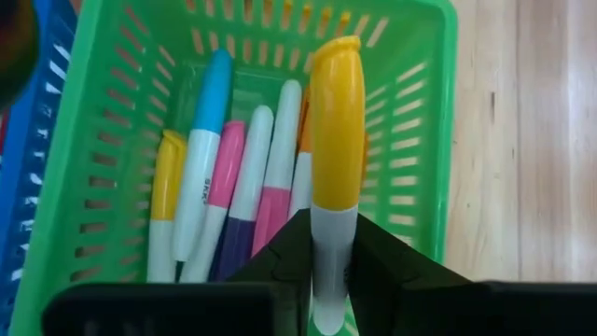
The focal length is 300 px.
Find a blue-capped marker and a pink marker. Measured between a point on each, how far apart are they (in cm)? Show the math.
Blue-capped marker: pixel (212, 103), depth ≈ 12.5 cm
Pink marker: pixel (272, 215), depth ≈ 12.9 cm
Difference in the image plane ≈ 5.3 cm
Depth difference = 12.9 − 12.5 = 0.4 cm
Straight-line distance = √(difference in the image plane² + depth difference²) = √(5.3² + 0.4²) = 5.3 cm
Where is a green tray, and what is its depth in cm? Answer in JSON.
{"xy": [147, 40], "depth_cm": 11.1}
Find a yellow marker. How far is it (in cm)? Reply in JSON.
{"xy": [173, 146], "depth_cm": 12.4}
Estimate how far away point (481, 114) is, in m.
0.164
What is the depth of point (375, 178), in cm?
12.9
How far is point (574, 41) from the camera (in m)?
0.178
